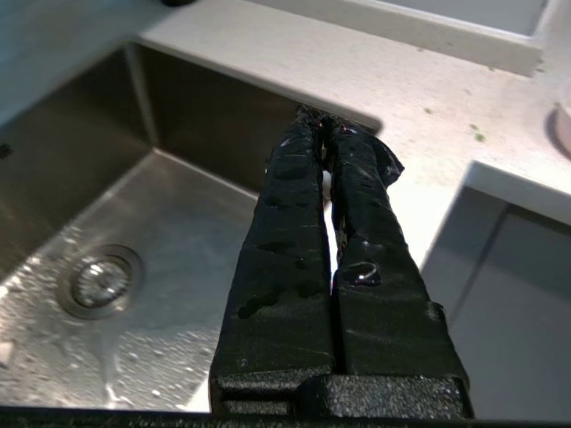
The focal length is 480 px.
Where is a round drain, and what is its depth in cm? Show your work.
Position in the image: (98, 283)
Edge pixels: (58, 300), (141, 265)
Span in pixels = sqrt((141 - 58)**2 + (300 - 265)**2) = 90 px
Real span ~ 11.6 cm
Depth = focal length * real span / span in pixels = 480 * 11.6 / 90 = 61.9 cm
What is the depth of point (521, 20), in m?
0.569
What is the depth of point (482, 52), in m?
0.605
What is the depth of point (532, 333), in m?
0.631
